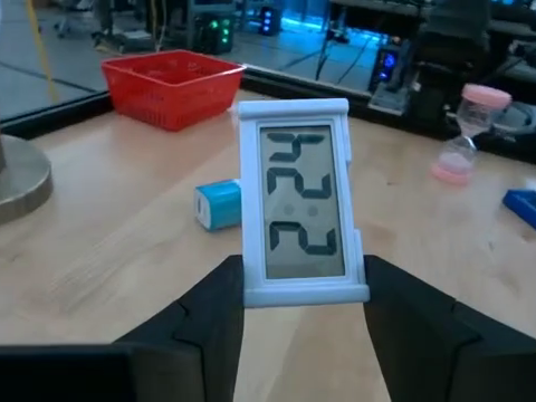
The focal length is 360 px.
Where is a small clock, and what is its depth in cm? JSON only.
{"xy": [302, 211], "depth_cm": 10.4}
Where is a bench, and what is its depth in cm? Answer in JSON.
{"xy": [75, 278], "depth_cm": 20.9}
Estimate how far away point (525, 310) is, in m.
0.240
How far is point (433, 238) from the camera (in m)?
0.298
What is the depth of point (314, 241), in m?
0.102
